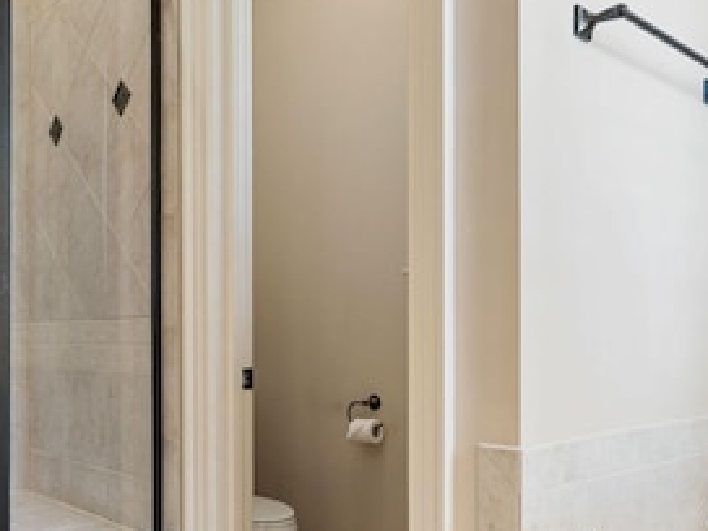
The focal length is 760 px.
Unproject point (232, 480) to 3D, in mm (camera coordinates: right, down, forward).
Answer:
(-307, 537, 1823)

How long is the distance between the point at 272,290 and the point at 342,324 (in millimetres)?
433

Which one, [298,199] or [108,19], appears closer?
[108,19]

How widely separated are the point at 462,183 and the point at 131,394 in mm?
1146

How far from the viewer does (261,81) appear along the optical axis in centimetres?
329

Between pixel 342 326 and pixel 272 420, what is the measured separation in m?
0.57

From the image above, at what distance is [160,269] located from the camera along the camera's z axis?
1998 millimetres

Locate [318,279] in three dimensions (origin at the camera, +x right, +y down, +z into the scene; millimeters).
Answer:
(-157, 65, 3007)

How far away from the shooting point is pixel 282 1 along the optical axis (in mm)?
3232

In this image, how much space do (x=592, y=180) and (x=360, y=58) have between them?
4.95ft

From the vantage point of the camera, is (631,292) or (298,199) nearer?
(631,292)

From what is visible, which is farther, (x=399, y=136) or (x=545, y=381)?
(x=399, y=136)

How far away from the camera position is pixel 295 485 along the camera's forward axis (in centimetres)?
303

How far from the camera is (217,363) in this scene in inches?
71.7

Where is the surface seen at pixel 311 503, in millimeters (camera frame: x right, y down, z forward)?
(-183, 954, 2955)

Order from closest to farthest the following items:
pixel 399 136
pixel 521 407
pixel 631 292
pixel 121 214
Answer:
pixel 521 407, pixel 631 292, pixel 121 214, pixel 399 136

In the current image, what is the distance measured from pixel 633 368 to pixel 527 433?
44 cm

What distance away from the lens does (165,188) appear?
202 cm

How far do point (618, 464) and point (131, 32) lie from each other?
5.44 ft

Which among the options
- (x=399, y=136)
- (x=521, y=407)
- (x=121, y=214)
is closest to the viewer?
(x=521, y=407)

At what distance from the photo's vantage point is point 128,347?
2062 mm

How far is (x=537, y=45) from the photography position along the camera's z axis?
145cm

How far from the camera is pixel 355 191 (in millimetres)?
2896
